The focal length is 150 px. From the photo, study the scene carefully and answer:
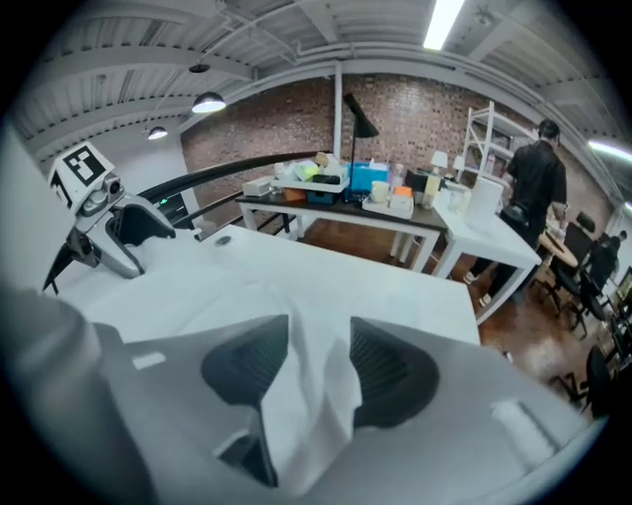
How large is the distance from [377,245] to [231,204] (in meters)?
4.45

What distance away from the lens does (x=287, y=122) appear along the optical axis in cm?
242.2

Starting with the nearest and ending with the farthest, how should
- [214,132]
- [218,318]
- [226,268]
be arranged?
[218,318], [226,268], [214,132]

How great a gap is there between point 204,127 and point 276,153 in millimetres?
2898

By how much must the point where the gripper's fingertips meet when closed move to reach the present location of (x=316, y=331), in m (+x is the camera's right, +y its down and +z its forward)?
(0.005, 0.083, 0.109)

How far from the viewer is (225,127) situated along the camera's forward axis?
288.5 cm

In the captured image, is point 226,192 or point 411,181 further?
point 226,192

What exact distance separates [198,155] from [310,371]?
619.2 centimetres

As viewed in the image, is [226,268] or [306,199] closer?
[226,268]

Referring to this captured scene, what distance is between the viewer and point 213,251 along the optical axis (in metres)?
0.41

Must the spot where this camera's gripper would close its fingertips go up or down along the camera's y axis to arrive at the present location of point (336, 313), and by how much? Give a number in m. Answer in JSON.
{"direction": "down", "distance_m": 0.064}

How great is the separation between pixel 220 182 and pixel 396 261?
16.562 ft

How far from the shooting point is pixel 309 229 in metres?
2.04

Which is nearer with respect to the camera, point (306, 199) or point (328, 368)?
point (328, 368)

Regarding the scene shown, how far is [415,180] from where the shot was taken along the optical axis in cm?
66.1

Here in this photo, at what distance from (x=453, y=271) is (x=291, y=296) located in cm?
178.8

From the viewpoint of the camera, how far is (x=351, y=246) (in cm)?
170.0

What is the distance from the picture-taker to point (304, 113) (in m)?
2.23

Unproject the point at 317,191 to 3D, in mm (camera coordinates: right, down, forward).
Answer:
(-2, -265, 706)

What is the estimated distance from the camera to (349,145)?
7.543ft

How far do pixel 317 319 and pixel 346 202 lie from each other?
603 millimetres

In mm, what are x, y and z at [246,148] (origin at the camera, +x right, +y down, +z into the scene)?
(-1737, -2371, 3041)

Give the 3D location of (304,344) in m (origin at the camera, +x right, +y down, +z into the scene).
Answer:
(-0.020, 0.148, 0.198)

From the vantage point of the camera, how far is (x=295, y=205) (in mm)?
748

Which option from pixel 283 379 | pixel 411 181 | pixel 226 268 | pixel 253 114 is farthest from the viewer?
pixel 253 114

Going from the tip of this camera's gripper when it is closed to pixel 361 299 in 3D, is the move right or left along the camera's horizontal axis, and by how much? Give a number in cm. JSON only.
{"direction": "right", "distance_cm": 9.0}

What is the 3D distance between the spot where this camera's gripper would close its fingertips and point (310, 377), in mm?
132
